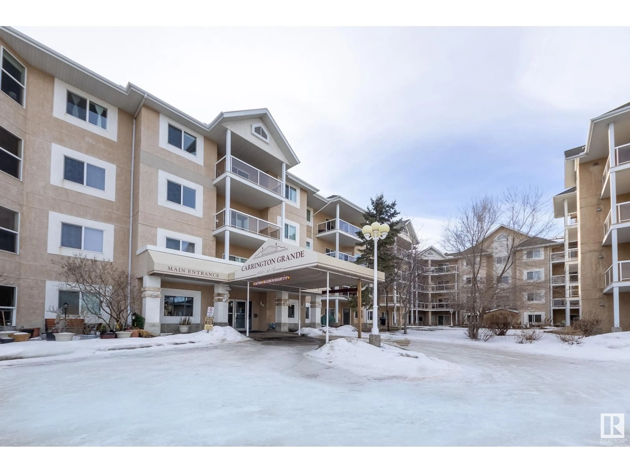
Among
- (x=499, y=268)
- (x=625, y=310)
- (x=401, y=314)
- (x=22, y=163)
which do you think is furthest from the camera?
(x=401, y=314)

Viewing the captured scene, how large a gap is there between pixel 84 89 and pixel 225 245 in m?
10.9

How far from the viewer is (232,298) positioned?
989 inches

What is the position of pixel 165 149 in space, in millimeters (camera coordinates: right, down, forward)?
(-8542, -4971, 21328)

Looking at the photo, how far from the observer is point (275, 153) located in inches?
1061

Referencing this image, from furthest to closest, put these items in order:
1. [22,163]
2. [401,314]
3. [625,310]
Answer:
[401,314]
[625,310]
[22,163]

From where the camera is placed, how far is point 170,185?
70.0ft

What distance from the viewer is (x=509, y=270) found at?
1460 inches

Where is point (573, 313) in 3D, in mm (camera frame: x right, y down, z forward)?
(33010, 9783, 47625)

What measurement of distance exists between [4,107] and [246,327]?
14.3 m

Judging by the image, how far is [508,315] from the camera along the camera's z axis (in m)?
26.5

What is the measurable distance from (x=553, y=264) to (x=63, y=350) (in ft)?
178

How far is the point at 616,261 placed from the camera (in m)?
19.4

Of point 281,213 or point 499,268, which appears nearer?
point 281,213

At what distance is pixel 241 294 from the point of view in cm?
2584

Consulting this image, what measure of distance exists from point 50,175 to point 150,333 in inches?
347

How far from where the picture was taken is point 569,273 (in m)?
37.8

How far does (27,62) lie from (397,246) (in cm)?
2829

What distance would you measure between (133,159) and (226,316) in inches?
398

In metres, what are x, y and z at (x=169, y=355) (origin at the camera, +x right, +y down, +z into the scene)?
(-4.93, 4.03, 12.66)

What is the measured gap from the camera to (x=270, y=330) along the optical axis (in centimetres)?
2620

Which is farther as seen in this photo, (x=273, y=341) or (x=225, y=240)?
(x=225, y=240)
